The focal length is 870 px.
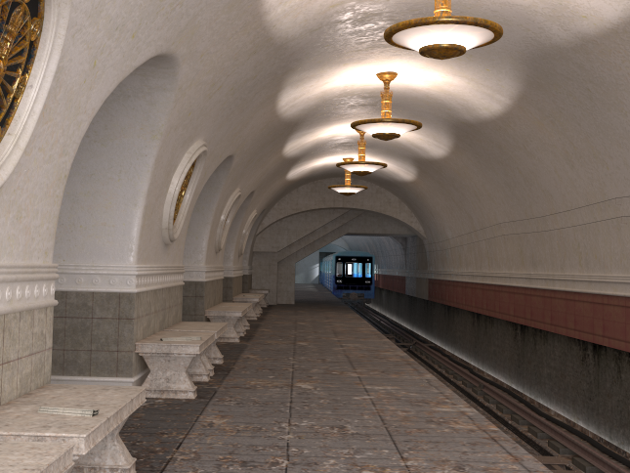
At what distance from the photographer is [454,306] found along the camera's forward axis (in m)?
22.9

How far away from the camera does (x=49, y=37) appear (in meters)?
4.07

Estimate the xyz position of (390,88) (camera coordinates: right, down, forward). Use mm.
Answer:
(1153, -2277, 13320)

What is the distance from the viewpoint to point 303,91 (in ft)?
39.9

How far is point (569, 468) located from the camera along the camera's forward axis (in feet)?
34.7

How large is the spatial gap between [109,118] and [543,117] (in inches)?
245

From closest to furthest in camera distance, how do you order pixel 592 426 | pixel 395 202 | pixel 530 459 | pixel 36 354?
1. pixel 36 354
2. pixel 530 459
3. pixel 592 426
4. pixel 395 202

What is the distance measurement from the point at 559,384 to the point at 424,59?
5944 mm

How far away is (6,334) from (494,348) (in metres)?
15.3

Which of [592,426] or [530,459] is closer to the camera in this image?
[530,459]

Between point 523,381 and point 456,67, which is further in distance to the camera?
point 523,381

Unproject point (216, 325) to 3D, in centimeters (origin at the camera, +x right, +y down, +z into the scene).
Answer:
(-120, 109, 1056)

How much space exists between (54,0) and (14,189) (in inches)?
41.1

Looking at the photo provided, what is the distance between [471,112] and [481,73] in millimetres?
2107

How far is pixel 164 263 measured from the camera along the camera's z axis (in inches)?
384

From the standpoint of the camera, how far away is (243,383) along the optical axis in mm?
9214

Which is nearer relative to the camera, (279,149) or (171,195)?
(171,195)

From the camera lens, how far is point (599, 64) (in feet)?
29.5

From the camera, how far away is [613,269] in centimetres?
1142

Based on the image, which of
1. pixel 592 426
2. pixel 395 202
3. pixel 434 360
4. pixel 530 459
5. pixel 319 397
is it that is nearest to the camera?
pixel 530 459

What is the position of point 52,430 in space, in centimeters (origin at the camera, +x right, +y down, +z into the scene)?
(-116, 85, 379)

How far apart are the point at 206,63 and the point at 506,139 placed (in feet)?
23.2

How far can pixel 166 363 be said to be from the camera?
8.10 m
